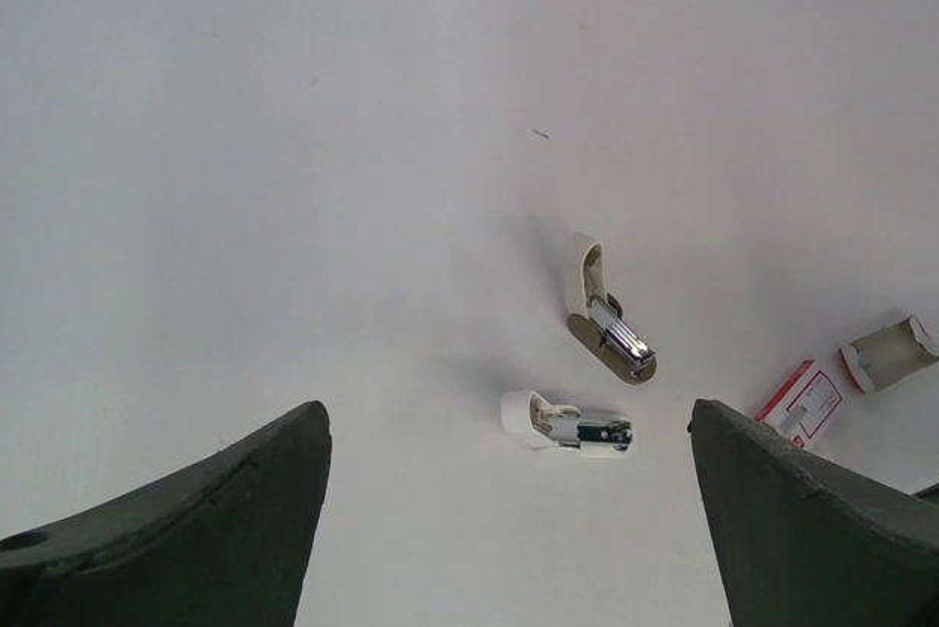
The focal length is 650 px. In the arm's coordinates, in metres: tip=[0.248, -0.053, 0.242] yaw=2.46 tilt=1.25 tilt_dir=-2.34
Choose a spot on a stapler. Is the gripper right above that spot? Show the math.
Stapler: at (610, 319)
Where the gripper would land: (418, 512)
Error right in the image ≈ 0.112 m
Error up in the image ≈ 0.116 m
Image right, in the arm's axes = (cos(yaw), sin(yaw)) = (cos(2.46), sin(2.46)) = (-0.777, 0.630)
Image up, in the arm's axes = (-sin(yaw), cos(yaw)) = (-0.630, -0.777)
Move = error right × image right + error up × image up = 0.112 × (-0.777, 0.630) + 0.116 × (-0.630, -0.777) = (-0.160, -0.020) m
New position = tip + move = (0.248, -0.053) + (-0.160, -0.020) = (0.088, -0.073) m
Distance to move = √((-0.160)² + (-0.020)²) = 0.161 m
Lined up (within 0.02 m)? 0.161 ≥ 0.02, so no
